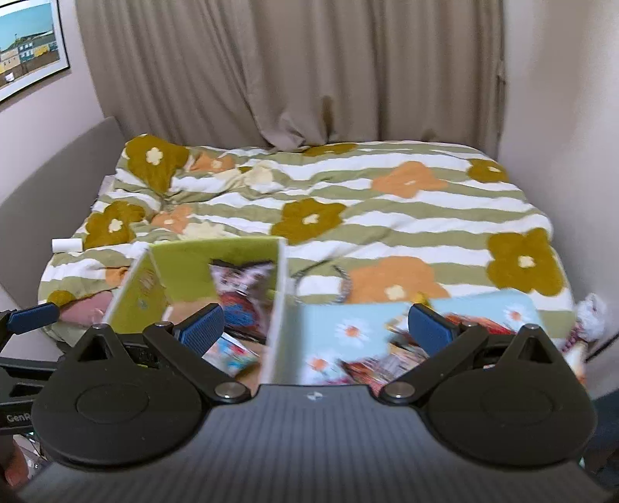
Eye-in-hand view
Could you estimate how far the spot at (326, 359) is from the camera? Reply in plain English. The spot at (326, 359) lies at roughly 411 millimetres from the camera.
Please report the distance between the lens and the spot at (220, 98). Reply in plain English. From the lens, the spot at (220, 98) is about 1226 millimetres away.
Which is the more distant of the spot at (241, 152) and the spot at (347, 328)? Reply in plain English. Of the spot at (241, 152) and the spot at (347, 328), the more distant from the viewpoint is the spot at (241, 152).
